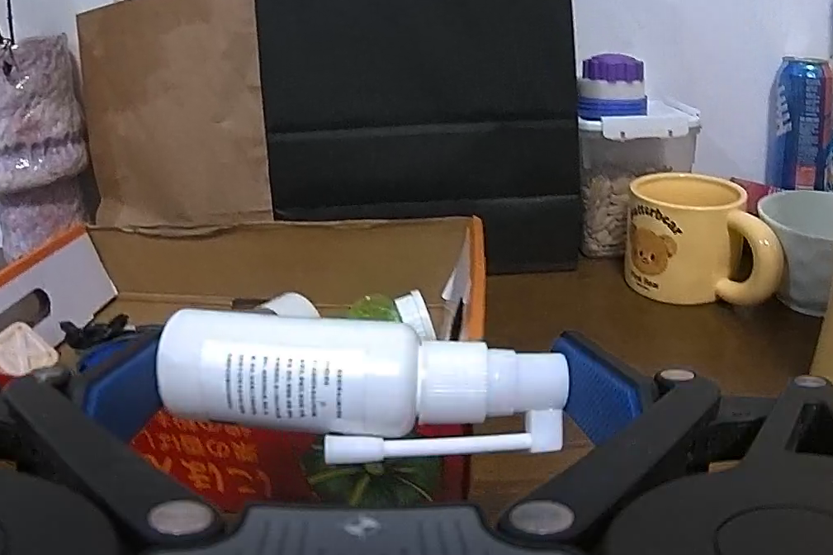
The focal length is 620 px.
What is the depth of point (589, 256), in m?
0.51
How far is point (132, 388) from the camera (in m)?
0.11
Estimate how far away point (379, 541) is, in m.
0.05
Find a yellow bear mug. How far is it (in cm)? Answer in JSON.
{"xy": [690, 224], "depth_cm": 39.1}
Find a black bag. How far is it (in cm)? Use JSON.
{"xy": [414, 7], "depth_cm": 46.3}
